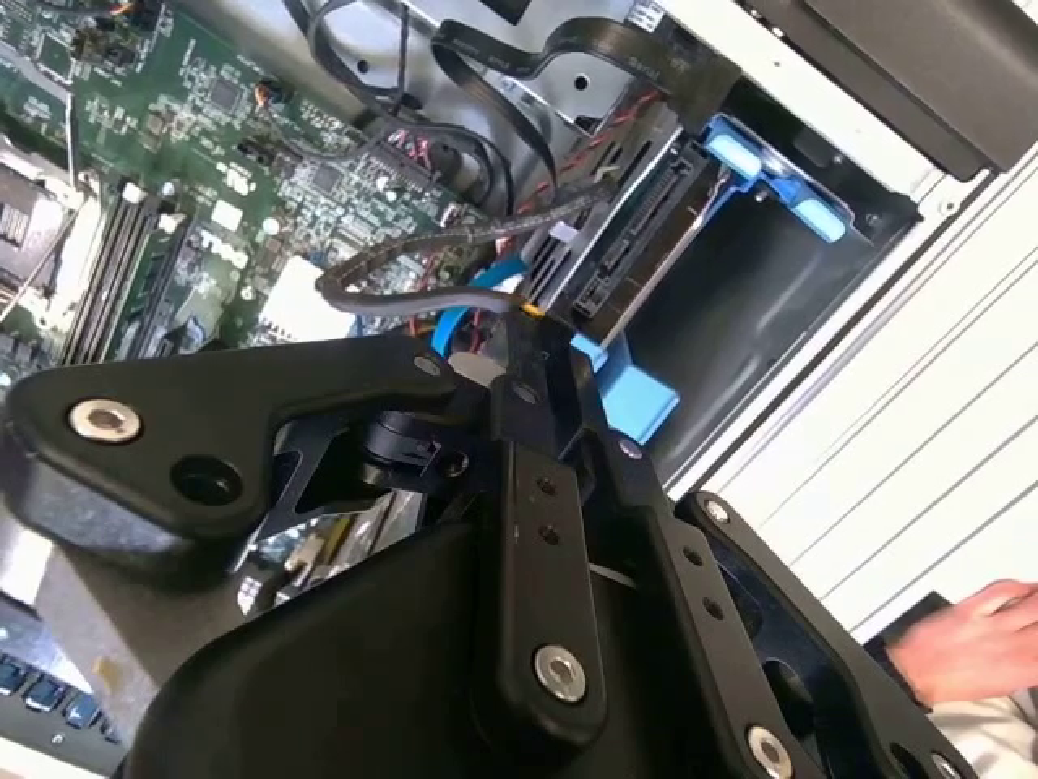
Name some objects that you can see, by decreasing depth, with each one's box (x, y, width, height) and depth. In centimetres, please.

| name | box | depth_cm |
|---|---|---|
| green circuit board | [0, 0, 478, 346] | 32.6 |
| black ribbon cable | [282, 0, 232, 213] | 31.4 |
| black ribbon cable | [289, 0, 133, 110] | 30.5 |
| blue plastic bracket | [704, 117, 149, 126] | 17.4 |
| black ribbon cable | [431, 18, 309, 170] | 12.8 |

